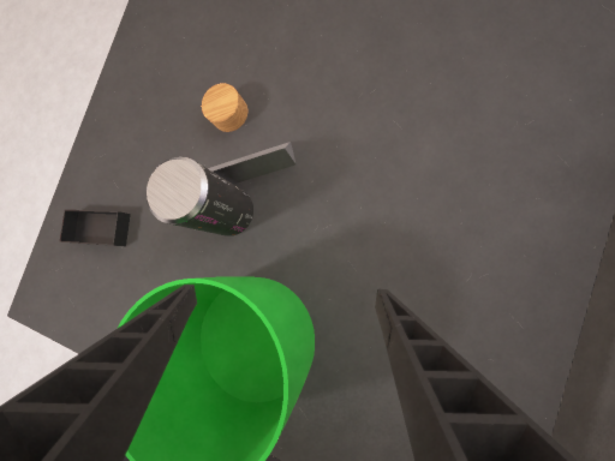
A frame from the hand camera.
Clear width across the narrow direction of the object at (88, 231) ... 1.7 in
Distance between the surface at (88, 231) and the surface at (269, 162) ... 11.9 in
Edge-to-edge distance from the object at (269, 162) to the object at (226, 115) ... 1.6 in
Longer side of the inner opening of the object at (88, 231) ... 3.5 in
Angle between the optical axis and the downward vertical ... 13°
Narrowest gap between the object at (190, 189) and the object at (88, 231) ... 5.0 in
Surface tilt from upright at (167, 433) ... 1°
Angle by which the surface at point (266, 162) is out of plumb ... 0°
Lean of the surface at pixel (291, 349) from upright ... 0°
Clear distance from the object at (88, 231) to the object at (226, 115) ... 7.0 in
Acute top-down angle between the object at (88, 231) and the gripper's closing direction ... 3°
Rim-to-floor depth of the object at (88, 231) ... 0.8 in
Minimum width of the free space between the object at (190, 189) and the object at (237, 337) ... 2.1 in
